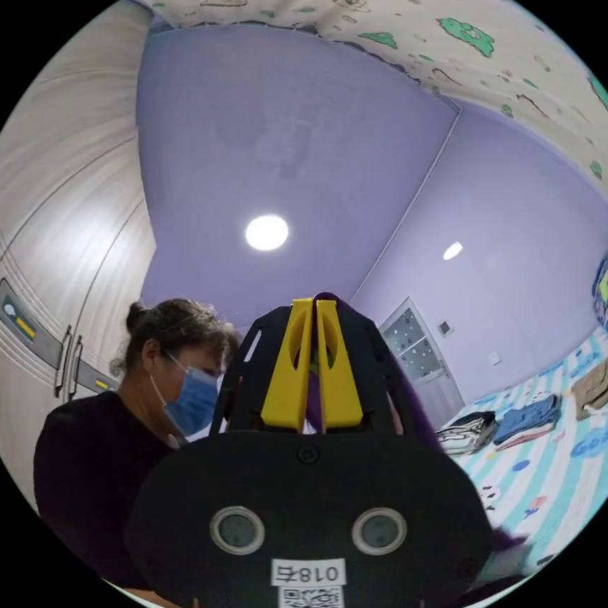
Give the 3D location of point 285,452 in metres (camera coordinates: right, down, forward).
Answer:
(-0.006, 0.040, 0.046)

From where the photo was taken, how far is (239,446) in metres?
0.05

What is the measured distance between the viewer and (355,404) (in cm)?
6.4

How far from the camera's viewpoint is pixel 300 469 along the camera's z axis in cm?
4.2

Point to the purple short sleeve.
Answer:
[314, 397]

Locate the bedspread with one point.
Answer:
[574,450]

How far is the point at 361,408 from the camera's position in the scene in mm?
62

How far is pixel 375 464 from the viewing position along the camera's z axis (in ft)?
0.14

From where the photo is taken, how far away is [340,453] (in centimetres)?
4.5

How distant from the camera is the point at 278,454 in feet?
0.15

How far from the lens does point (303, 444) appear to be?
0.157 feet

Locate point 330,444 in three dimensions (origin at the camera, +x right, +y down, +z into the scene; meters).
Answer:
(0.007, 0.039, 0.048)
